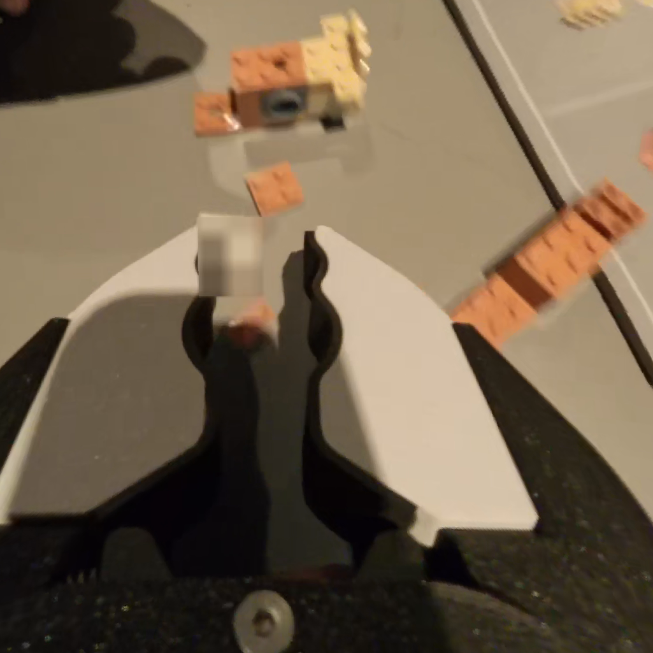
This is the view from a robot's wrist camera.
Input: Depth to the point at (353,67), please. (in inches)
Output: 6.3 in.
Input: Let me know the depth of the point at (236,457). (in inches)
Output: 6.1 in.
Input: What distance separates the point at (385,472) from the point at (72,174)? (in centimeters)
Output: 15.8 cm.
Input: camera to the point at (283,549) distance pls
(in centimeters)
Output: 15.0 cm.
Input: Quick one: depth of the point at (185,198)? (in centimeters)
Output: 17.0 cm.
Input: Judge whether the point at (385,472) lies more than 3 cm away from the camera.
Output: Yes.
